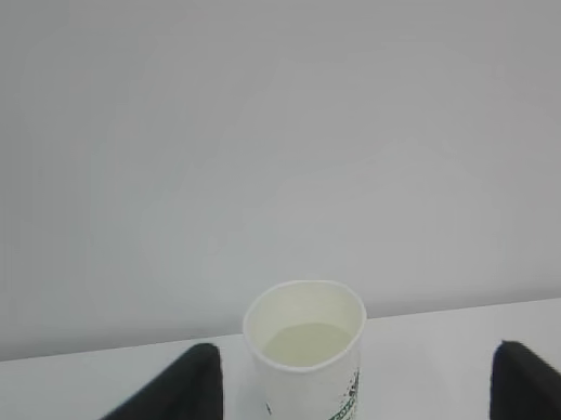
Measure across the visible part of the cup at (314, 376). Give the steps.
True span ≈ 6.7 cm
Edge pixels: (256, 371), (359, 381)
Span in pixels = √((359 - 256)² + (381 - 371)²) = 103 px
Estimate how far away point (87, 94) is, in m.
0.39
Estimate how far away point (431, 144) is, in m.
0.45
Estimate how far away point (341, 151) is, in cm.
44.2
